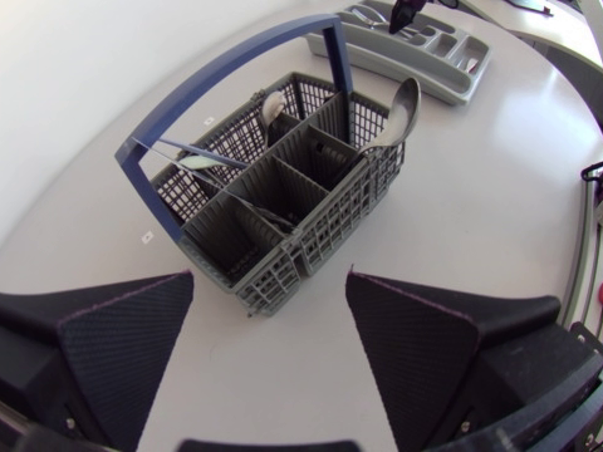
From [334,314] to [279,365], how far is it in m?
0.08

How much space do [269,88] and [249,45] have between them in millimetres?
133

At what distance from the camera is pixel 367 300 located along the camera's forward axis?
102mm

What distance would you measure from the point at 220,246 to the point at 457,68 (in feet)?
1.59

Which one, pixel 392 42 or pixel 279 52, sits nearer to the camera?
pixel 392 42

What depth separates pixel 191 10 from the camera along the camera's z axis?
521 mm

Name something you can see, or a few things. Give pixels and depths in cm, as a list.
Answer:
- spoon [400,112]: 19.5 cm

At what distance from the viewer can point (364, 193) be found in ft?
0.88

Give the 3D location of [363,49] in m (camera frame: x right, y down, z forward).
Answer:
(0.118, -0.304, 0.423)

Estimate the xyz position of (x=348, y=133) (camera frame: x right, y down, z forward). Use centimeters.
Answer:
(5.5, -10.3, 30.7)

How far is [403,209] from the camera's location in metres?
0.33

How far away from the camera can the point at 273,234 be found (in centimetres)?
22.8

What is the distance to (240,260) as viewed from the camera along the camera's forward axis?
31.1 centimetres

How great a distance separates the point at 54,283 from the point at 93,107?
405 millimetres

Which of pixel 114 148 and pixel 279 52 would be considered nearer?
pixel 114 148

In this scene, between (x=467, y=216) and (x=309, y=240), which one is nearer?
(x=309, y=240)

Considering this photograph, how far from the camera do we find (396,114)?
0.659ft

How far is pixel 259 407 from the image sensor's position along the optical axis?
0.807 feet
